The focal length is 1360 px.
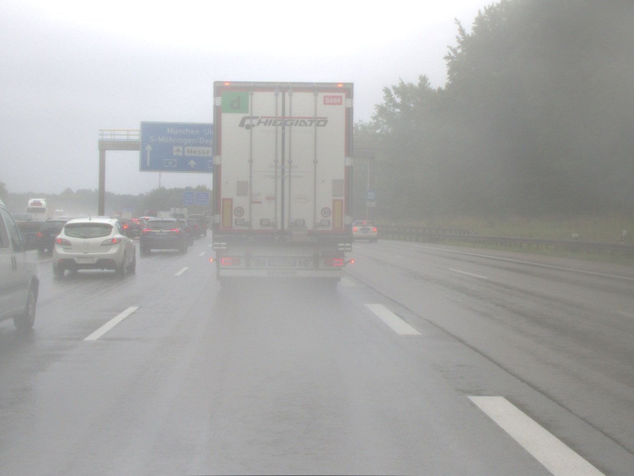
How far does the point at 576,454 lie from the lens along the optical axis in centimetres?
875

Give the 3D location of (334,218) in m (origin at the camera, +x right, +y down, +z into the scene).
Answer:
(0.32, -0.35, 25.04)

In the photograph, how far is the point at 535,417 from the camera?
10308 millimetres

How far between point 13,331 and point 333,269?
11.8 m

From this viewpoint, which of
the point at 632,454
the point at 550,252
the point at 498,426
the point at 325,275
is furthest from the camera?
the point at 550,252

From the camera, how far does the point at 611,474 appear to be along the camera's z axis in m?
7.90

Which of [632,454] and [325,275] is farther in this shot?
[325,275]

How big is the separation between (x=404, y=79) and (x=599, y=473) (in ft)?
57.1

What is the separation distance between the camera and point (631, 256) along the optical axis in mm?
52844

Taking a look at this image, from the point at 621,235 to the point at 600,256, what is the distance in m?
5.29

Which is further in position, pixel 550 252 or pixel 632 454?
pixel 550 252

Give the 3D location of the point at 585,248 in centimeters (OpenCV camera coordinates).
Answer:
(1225, 46, 6236)

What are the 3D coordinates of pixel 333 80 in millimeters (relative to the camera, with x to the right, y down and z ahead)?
(311, -2875, 24950)

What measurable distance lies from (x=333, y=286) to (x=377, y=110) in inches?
130

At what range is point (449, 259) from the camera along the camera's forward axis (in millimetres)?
24843

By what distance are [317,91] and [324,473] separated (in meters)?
6.94

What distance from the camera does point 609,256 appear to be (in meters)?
55.3

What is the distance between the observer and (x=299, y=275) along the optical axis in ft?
82.2

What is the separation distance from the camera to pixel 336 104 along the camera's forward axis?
2497 cm

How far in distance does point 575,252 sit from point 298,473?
1505 inches

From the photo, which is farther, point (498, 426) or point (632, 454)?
point (498, 426)

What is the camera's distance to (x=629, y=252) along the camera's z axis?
5532 cm

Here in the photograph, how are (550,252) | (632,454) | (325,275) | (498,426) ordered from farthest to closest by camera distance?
1. (550,252)
2. (325,275)
3. (498,426)
4. (632,454)
